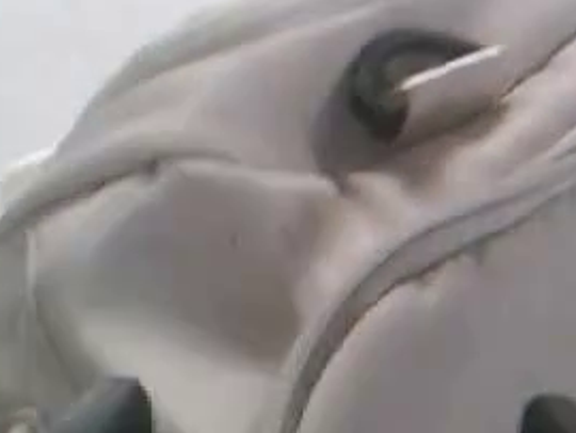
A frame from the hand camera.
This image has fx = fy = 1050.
### The spot at <105, 126> to the spot at <199, 267>, how far, in cm?
4.0 cm

### Depth of the spot at <199, 267> from the viewer, in cm?
20.5 cm

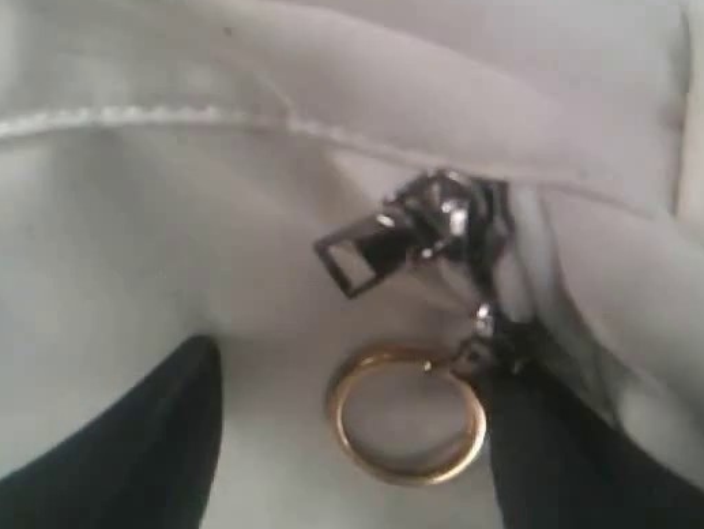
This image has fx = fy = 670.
### The zipper slider located at <417, 239> to the spot at <583, 233>, how far, in cm?
2.3 cm

### Depth of the zipper slider located at <417, 239> from the viewer, in cm?
9.7 cm

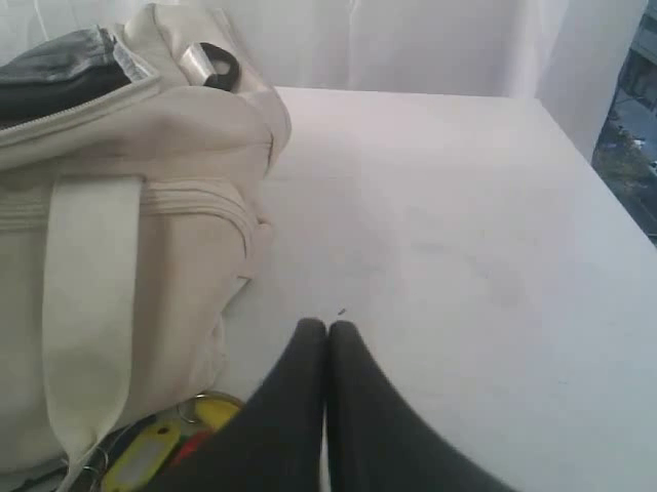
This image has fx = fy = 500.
### The spot at <528, 231> to the spot at <573, 161>, how far, in cm?
16.1 cm

### Depth of the spot at <16, 356> from the viewer, in cm?
22.7 cm

